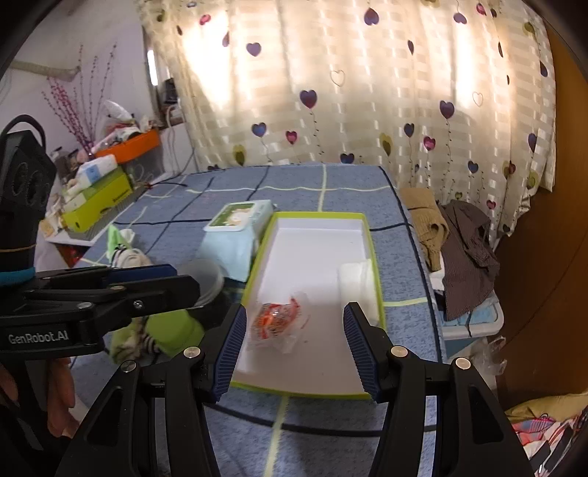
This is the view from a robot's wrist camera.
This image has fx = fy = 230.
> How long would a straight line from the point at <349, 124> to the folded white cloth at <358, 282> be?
48.8 centimetres
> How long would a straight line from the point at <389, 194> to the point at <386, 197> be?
1.2 centimetres
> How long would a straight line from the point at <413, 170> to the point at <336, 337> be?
57.9 centimetres
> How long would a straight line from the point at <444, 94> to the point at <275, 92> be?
49.5 centimetres
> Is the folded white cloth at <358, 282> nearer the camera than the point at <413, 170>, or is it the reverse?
The folded white cloth at <358, 282>
